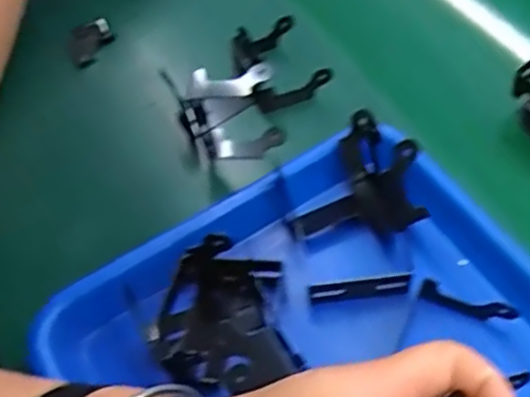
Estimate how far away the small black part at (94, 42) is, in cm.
52.7
